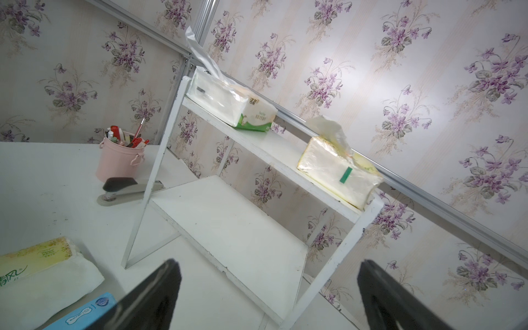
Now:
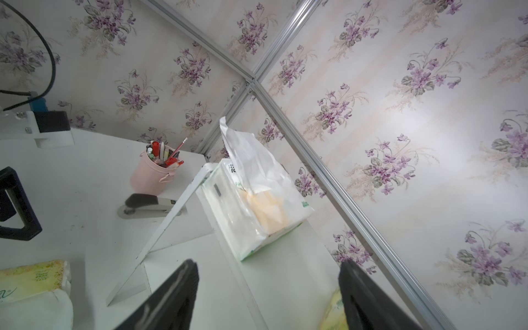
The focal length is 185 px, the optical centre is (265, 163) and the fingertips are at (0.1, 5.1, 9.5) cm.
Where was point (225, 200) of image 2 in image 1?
[209, 92]
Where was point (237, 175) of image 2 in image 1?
[214, 75]
